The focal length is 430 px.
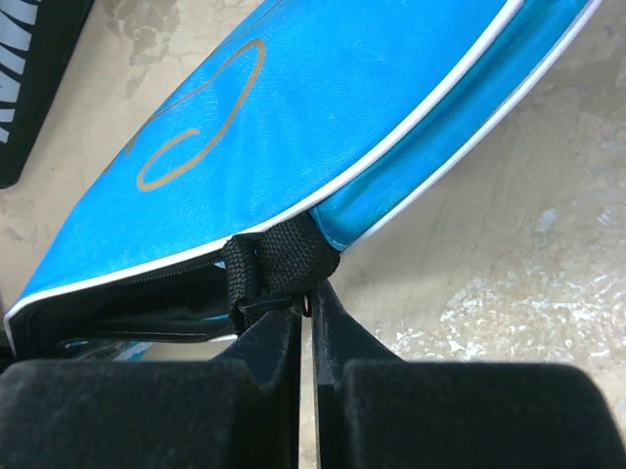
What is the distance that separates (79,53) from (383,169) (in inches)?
16.40

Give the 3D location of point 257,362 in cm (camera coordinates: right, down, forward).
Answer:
(-1.0, 2.3, 7.6)

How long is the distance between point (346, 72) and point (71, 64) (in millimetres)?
403

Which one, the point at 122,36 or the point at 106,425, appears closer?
the point at 106,425

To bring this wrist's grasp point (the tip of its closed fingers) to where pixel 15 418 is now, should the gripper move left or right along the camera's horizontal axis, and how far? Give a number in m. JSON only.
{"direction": "left", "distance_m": 0.021}

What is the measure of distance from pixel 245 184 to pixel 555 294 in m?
0.22

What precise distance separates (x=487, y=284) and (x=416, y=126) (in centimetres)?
19.4

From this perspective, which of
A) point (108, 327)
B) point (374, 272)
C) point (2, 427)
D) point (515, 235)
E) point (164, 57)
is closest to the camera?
point (2, 427)

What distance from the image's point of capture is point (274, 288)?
119 mm

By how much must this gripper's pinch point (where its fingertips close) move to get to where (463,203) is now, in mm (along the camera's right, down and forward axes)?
(99, -38, 125)

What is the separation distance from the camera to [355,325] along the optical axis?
0.321 feet

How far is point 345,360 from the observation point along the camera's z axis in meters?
0.08

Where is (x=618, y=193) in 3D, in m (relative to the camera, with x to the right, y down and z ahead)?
(0.171, -0.023, 0.236)

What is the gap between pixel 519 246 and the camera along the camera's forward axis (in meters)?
0.26

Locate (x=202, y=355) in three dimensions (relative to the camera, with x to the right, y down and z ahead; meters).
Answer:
(-0.105, 0.115, 0.401)

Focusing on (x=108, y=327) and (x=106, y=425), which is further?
(x=108, y=327)

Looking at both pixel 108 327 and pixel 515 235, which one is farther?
pixel 515 235

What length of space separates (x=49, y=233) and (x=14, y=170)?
79mm

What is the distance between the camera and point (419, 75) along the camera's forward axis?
0.11 meters

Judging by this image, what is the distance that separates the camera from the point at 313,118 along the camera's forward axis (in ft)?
0.42

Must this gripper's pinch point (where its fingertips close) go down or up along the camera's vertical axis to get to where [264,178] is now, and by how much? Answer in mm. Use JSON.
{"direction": "up", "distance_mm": 35}

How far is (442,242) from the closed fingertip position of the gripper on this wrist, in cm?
16.2

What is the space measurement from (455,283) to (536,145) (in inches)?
3.92

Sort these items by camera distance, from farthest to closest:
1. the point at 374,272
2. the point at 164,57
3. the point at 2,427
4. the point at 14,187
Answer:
the point at 14,187 → the point at 164,57 → the point at 374,272 → the point at 2,427

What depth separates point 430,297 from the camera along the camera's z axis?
29.4 cm

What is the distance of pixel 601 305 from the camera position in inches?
9.76

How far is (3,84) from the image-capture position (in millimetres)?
385
